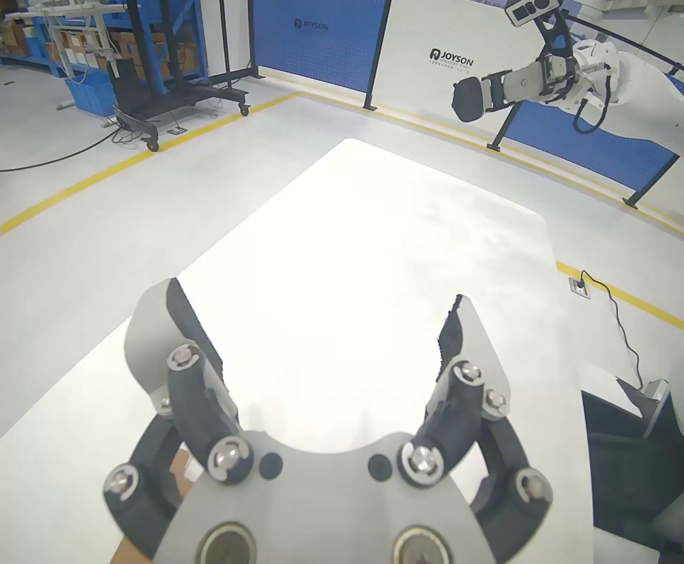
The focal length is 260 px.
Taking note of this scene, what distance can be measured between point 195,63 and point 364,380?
3408 millimetres

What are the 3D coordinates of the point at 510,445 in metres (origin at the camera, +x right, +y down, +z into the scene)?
(0.053, 0.046, 0.071)

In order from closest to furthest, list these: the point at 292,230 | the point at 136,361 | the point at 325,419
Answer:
1. the point at 136,361
2. the point at 325,419
3. the point at 292,230

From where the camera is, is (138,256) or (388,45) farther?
(388,45)

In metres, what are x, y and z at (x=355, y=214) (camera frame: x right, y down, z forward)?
(0.058, -0.147, 0.521)

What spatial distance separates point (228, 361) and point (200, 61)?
335.5 centimetres

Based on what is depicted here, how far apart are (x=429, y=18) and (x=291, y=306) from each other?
10.286 ft

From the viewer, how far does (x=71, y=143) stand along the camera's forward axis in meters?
1.690

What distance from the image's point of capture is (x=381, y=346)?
13.37 inches

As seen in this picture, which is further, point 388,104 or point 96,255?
point 388,104

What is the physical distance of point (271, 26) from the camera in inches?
105.74

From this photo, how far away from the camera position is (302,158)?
1.928m

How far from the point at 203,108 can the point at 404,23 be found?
2023mm

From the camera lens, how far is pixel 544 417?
313mm

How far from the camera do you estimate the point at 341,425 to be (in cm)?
26.9

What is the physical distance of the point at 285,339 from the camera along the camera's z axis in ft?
1.058

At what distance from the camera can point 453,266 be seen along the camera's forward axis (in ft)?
1.543

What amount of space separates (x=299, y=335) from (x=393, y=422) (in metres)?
0.148

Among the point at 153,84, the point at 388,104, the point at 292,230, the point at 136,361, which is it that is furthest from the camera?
the point at 388,104

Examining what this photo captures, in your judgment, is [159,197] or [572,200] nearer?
[159,197]

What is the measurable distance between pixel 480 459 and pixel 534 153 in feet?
10.728

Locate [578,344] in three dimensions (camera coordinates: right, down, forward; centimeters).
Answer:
(123.1, 28.3, 117.4)

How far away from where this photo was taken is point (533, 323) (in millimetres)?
414
